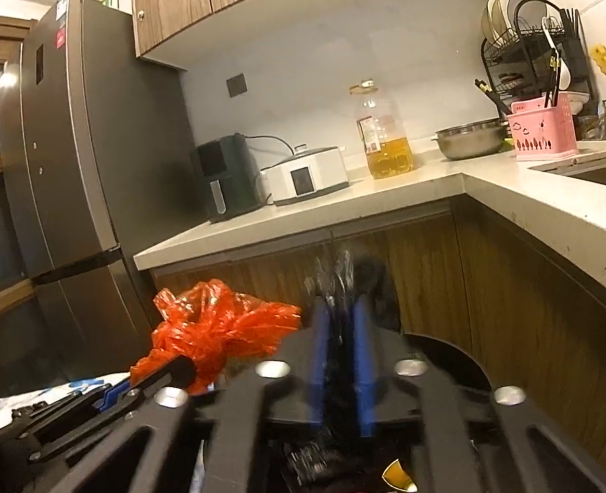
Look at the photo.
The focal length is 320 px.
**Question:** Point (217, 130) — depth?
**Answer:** About 53.1 inches.

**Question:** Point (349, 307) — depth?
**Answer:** About 4.7 inches.

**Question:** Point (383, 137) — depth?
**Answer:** About 38.7 inches.

